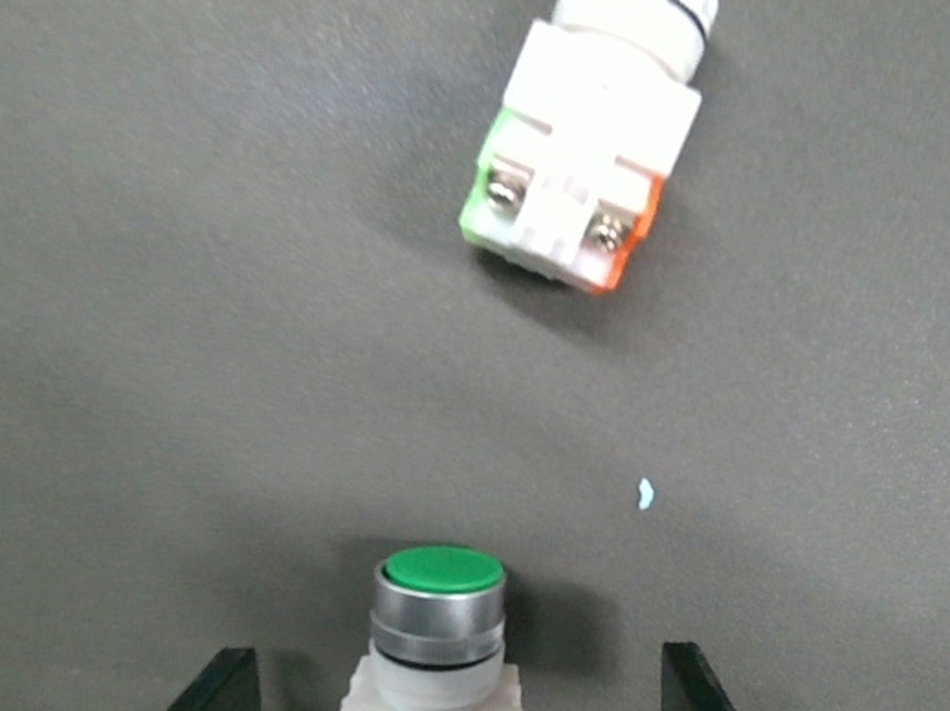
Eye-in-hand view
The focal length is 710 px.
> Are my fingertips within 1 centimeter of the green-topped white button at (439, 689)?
No.
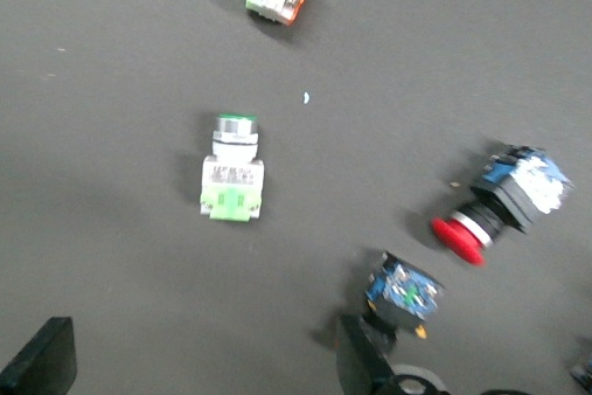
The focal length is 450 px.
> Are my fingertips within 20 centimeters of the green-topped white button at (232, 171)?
Yes.
